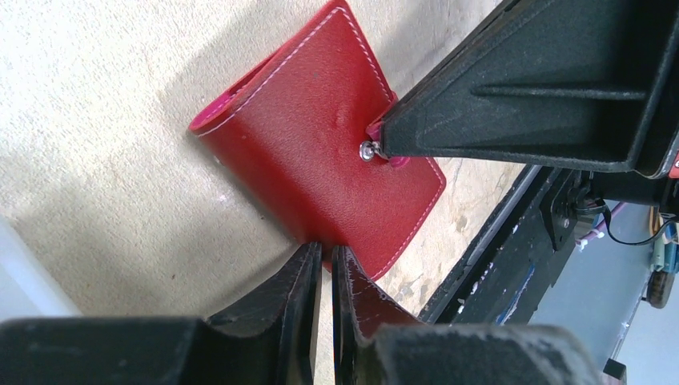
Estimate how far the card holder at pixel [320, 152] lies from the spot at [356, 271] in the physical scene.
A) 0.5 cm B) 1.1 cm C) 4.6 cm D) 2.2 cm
C) 4.6 cm

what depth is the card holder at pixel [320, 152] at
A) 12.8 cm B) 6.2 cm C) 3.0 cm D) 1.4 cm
A) 12.8 cm

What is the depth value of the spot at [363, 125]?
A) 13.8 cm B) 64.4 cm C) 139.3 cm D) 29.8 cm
A) 13.8 cm

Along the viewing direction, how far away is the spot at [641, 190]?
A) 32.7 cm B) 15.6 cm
A) 32.7 cm

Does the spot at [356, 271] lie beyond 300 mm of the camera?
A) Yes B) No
B) No

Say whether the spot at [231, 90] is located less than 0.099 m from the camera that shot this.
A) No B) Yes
A) No

